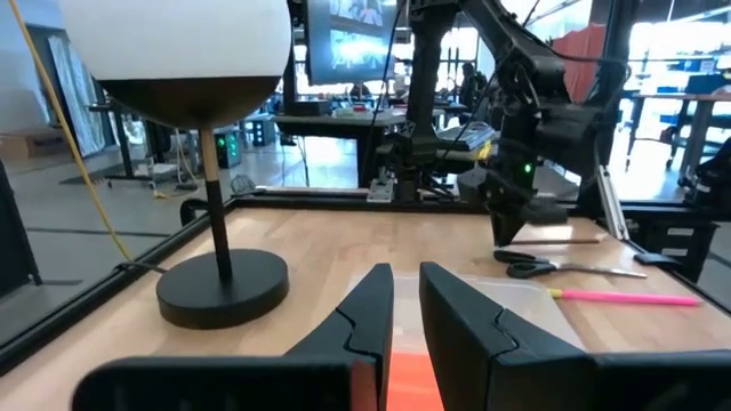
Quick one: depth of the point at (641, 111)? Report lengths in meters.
4.065
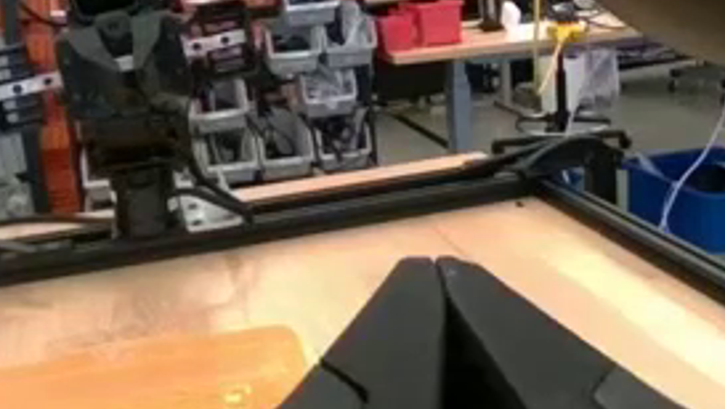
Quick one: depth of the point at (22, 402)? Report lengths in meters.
0.525
